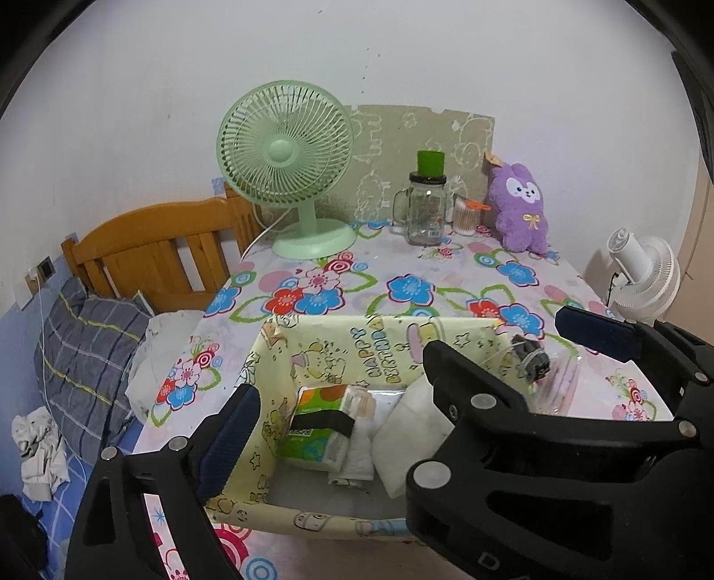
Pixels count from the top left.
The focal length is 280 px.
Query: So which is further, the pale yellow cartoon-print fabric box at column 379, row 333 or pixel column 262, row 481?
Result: pale yellow cartoon-print fabric box at column 379, row 333
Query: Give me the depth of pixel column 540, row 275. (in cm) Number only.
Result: 44.0
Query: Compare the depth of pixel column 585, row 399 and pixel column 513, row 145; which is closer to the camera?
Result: pixel column 585, row 399
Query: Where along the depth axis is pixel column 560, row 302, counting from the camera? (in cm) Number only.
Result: 37.3
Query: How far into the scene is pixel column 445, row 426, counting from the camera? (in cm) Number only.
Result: 16.3
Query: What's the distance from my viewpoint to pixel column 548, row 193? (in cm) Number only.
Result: 55.5
